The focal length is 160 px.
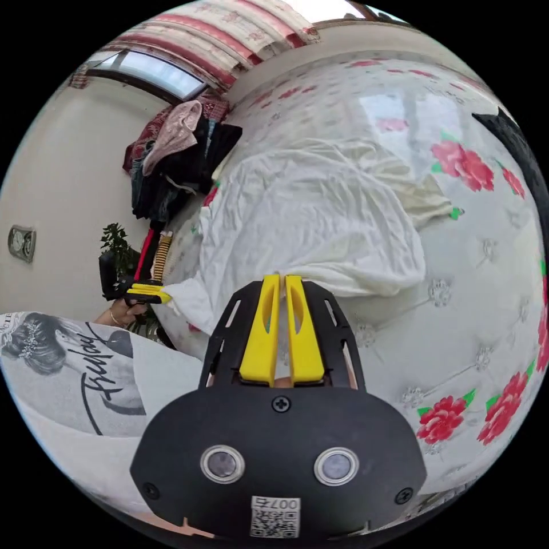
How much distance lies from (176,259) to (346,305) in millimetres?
772

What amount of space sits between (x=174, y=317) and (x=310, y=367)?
0.69 m

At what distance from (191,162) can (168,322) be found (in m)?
0.71

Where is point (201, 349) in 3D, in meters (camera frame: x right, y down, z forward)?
(-0.217, 0.196, 0.415)

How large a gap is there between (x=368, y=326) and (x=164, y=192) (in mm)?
1109

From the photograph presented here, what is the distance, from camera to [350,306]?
8.62 inches

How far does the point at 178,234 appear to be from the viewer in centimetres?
77.4

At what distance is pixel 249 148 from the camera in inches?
21.40

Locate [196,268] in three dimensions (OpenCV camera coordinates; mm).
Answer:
(-286, -47, 540)

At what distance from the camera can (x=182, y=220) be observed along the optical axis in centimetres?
80.3

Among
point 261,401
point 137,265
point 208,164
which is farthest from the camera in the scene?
point 137,265

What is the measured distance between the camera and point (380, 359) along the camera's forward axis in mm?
177

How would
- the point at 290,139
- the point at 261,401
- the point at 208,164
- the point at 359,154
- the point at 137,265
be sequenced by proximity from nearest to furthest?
the point at 261,401 → the point at 359,154 → the point at 290,139 → the point at 208,164 → the point at 137,265

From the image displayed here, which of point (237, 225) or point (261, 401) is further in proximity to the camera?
point (237, 225)

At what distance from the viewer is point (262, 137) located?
51.1 centimetres

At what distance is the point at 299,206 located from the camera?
0.30 m

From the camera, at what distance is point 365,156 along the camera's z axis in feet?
0.78

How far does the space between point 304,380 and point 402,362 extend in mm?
199

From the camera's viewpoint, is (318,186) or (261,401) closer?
(261,401)

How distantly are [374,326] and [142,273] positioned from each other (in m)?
1.06

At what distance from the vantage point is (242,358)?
66 millimetres

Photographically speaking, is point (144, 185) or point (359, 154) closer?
point (359, 154)

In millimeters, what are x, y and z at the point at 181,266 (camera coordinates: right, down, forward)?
(-415, -65, 639)
